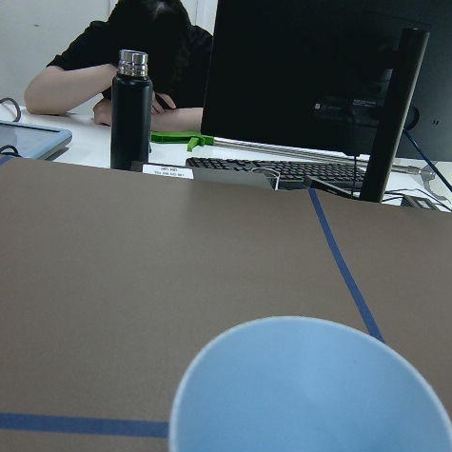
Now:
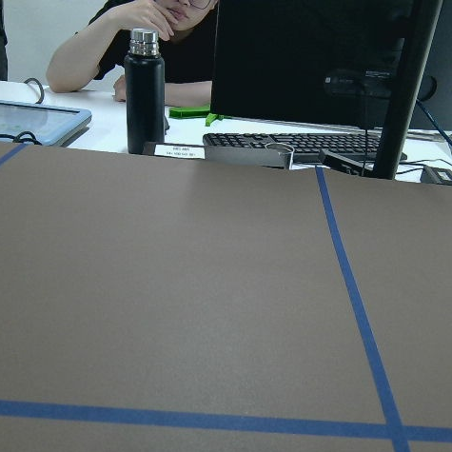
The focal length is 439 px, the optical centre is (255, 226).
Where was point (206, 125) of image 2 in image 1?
[188, 150]
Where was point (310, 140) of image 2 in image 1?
[292, 167]
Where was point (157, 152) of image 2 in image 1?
[145, 171]
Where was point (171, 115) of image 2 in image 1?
[153, 139]
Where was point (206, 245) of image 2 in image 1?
[208, 258]
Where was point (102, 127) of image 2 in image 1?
[81, 148]
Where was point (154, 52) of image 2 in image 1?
[143, 74]
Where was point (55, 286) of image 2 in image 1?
[54, 295]
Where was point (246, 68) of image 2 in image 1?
[239, 91]
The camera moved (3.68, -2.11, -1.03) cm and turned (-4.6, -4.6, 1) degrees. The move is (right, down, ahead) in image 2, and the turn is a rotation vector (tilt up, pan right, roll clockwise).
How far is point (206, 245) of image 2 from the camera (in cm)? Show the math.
In image 1: (208, 258)
Lens distortion: small
With the camera's turn undone = (208, 258) rotated by (4.6, 4.6, -1) degrees = (244, 223)
Disparity in x = 244 - 206 = 38 px
Pixels from centre = 244 - 255 = -11 px
Depth = (focal length * move right - pixels from centre * move ahead) / disparity = (439 * 3.68 - (-11) * (-1.03)) / 38 = (1615.52 - 11.33) / 38 = 1604.19 / 38 = 42.2 cm
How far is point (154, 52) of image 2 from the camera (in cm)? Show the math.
In image 1: (143, 74)
Lens distortion: small
With the camera's turn undone = (143, 74) rotated by (4.6, 4.6, -1) degrees = (174, 38)
Disparity in x = 174 - 154 = 20 px
Pixels from centre = 174 - 255 = -81 px
Depth = (focal length * move right - pixels from centre * move ahead) / disparity = (439 * 3.68 - (-81) * (-1.03)) / 20 = (1615.52 - 83.43) / 20 = 1532.09 / 20 = 76.6 cm
